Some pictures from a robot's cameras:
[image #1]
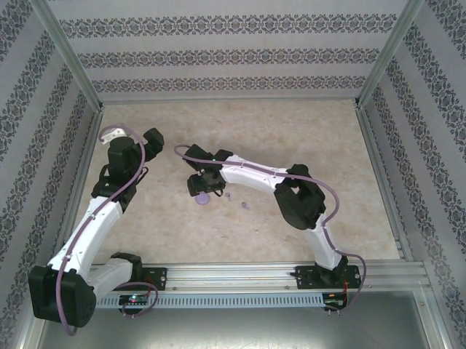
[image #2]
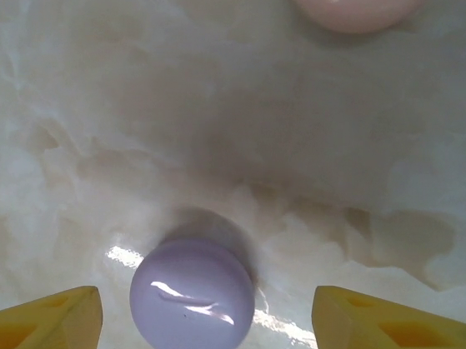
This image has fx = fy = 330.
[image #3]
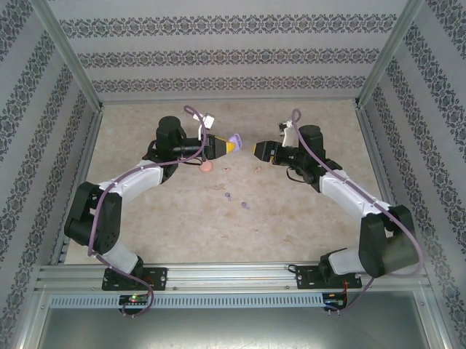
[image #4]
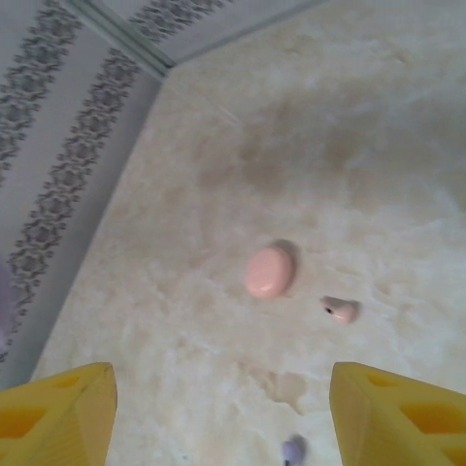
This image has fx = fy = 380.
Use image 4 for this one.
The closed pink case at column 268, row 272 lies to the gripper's right.
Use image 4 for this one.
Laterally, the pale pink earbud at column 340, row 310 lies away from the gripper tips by 8.8 cm right.
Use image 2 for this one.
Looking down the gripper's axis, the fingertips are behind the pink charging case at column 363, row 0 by 4.1 cm.
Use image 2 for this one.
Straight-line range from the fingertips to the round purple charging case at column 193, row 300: 2.9 cm.
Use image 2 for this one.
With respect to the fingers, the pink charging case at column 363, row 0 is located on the right.
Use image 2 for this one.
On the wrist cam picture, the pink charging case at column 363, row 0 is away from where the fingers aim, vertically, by 7.8 cm up.
